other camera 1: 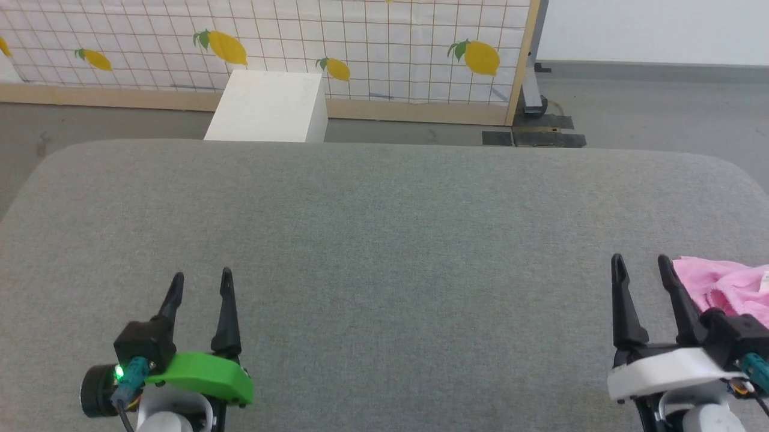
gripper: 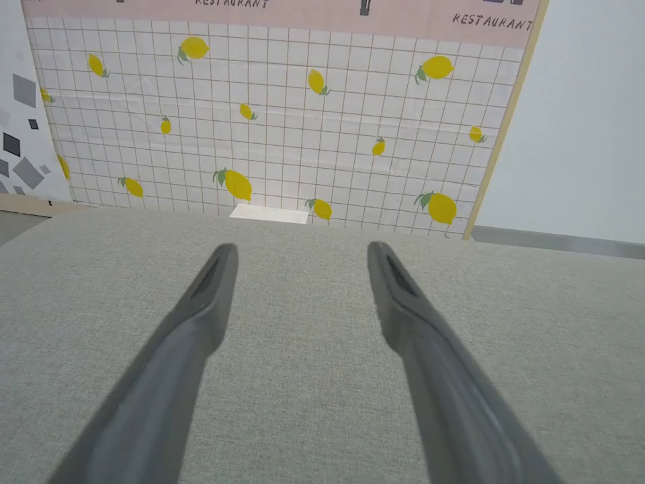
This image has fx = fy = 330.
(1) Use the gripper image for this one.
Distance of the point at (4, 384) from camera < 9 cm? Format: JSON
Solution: {"result": false}
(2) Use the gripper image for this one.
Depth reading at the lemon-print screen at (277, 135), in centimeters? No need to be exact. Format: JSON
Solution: {"result_cm": 83}
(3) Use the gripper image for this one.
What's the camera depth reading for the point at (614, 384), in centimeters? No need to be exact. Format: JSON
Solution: {"result_cm": 26}
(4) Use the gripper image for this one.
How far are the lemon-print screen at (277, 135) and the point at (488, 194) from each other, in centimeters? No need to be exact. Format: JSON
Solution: {"result_cm": 67}
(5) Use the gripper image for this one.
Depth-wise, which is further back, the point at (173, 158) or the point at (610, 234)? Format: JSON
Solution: {"result": "point at (610, 234)"}
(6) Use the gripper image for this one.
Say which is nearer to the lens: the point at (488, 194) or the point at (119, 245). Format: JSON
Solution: {"result": "point at (119, 245)"}
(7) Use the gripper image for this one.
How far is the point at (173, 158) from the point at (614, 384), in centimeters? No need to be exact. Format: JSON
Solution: {"result_cm": 94}
